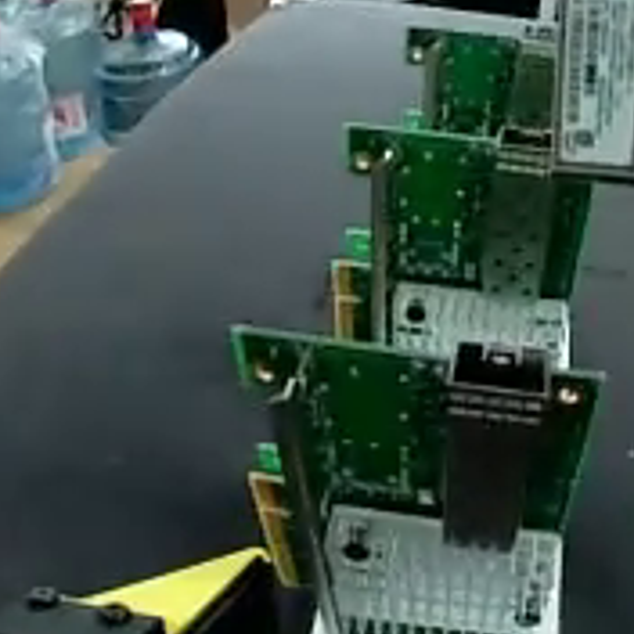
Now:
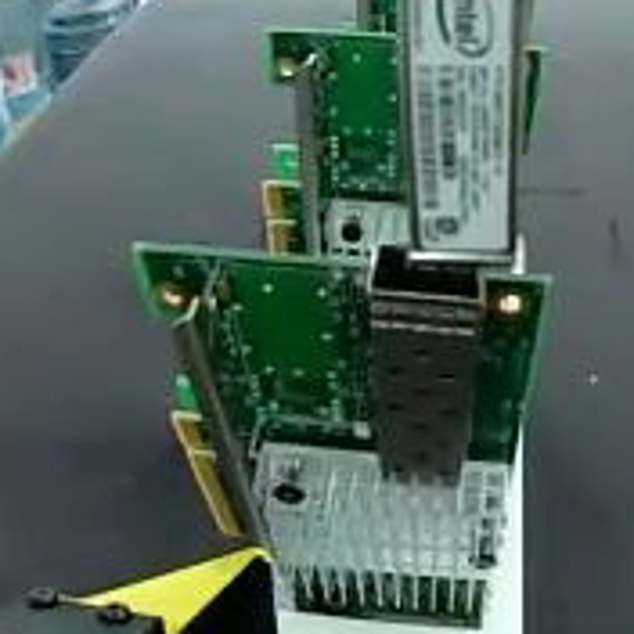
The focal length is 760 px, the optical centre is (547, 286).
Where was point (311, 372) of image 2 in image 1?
[386, 446]
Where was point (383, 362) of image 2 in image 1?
[453, 440]
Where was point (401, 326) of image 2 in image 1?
[475, 413]
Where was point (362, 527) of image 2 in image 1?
[418, 584]
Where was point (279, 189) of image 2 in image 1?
[348, 268]
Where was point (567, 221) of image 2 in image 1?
[609, 308]
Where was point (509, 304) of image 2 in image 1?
[568, 396]
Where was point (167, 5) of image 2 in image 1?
[226, 64]
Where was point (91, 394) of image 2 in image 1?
[147, 438]
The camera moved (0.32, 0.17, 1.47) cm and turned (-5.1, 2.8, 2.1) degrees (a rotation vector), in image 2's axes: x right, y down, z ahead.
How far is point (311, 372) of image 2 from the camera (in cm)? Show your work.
Same point in image 1: (386, 446)
Lens distortion: too large to triangulate
Depth ≈ 12.5 cm
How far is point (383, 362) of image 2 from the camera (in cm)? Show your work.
Same point in image 1: (453, 440)
Lens distortion: small
With the camera's turn undone = (453, 440) rotated by (5.1, -2.8, -2.1) degrees = (421, 375)
Disparity in x = 421 − 383 = 38 px
Pixels from centre = 421 − 547 = -126 px
Depth = (focal length × move right − pixels from centre × move ahead) / disparity = (760 × 0.32 − (-126) × 1.47) / 38 = (243.2 − (-185.22)) / 38 = 428.42 / 38 = 11.3 cm
